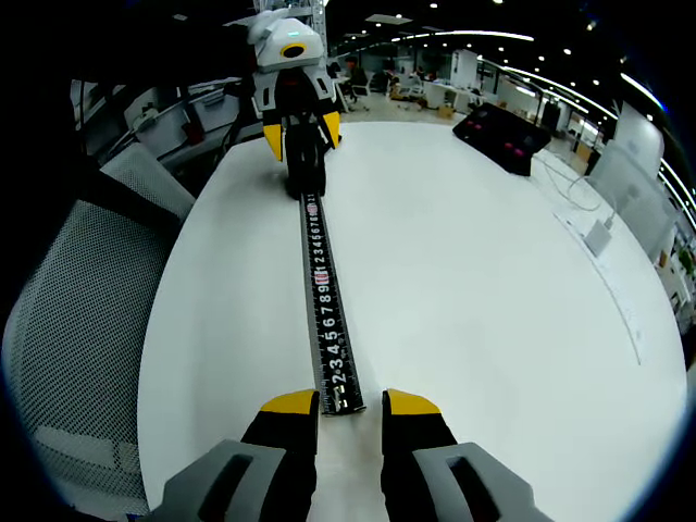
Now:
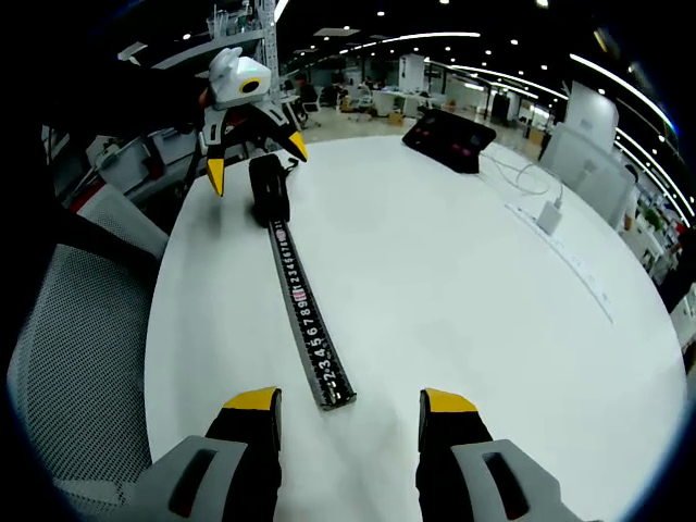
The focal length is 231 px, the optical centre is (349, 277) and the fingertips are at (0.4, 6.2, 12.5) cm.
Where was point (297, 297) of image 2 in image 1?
[319, 280]
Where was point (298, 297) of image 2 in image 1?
[320, 280]
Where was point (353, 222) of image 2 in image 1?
[393, 205]
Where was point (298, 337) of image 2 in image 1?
[312, 325]
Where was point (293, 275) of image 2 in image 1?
[318, 254]
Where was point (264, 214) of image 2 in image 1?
[297, 186]
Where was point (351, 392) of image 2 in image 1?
[359, 402]
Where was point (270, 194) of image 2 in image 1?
[304, 163]
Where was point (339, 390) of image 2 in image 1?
[347, 398]
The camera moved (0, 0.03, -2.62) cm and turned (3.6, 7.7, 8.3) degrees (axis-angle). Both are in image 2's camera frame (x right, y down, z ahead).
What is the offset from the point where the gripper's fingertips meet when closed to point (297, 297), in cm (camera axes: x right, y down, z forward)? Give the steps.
Match in image 1: (319, 280)
Lens distortion: small
Corrected for the turn = (319, 280) rotated by (-3.6, -7.7, -8.3) degrees = (288, 302)
Parallax in x = 288 - 297 = -9 px, too small to triangulate
Estimated depth ≈ 20.5 cm
Right of the camera = (x - centre x) * depth / focal length = (297 - 349) * 20.5 / 231 = -4.6 cm
Down from the camera = (y - centre y) * depth / focal length = (297 - 277) * 20.5 / 231 = 1.8 cm
From the fingertips = (right, down, depth) - fingertips = (-4.6, 1.8, 20.5) - (0.4, 6.2, 12.5) = (-5.0, -4.4, 8.0) cm
Would the fingertips close on that exact spot? no
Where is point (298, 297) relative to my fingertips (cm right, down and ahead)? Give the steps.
Match in image 1: (320, 280)
Lens distortion: small
Corrected for the turn = (320, 280) rotated by (-3.6, -7.7, -8.3) degrees = (290, 301)
Parallax in x = 290 - 298 = -8 px, too small to triangulate
Estimated depth ≈ 20.5 cm
Right of the camera = (x - centre x) * depth / focal length = (298 - 349) * 20.5 / 231 = -4.5 cm
Down from the camera = (y - centre y) * depth / focal length = (297 - 277) * 20.5 / 231 = 1.8 cm
From the fingertips = (right, down, depth) - fingertips = (-4.5, 1.8, 20.5) - (0.4, 6.2, 12.5) = (-4.9, -4.4, 8.0) cm
Would the fingertips close on that exact spot? no
